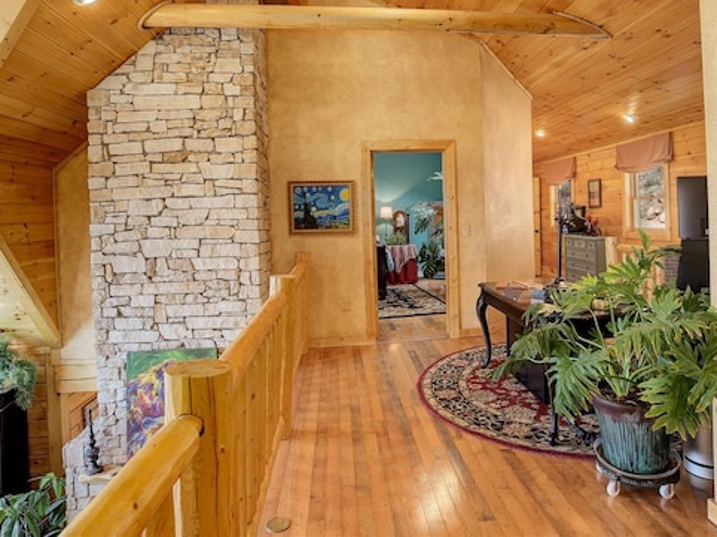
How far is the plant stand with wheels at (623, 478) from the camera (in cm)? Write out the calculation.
Opposite edges: (595, 468), (681, 476)
Real size ~ 38.9 cm
Size in pixels = sqrt((681 - 595)**2 + (476 - 468)**2) = 86 px
Focal length ~ 460 px
Distance from the camera = focal length * real size / size in pixels = 460 * 38.9 / 86 = 208.1 cm
